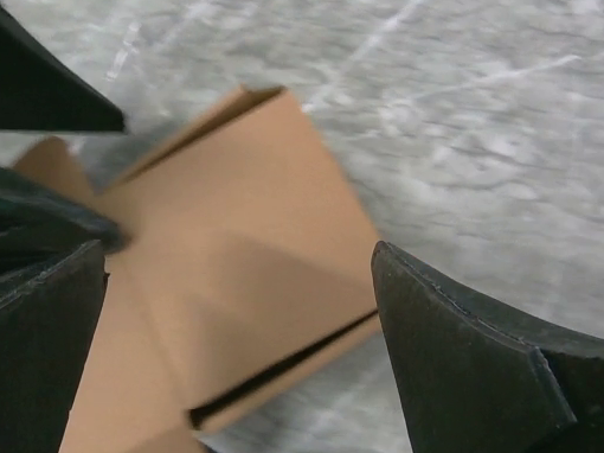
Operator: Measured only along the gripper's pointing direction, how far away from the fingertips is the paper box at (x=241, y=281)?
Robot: 1.4 centimetres
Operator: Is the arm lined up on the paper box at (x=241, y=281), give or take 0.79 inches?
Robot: no
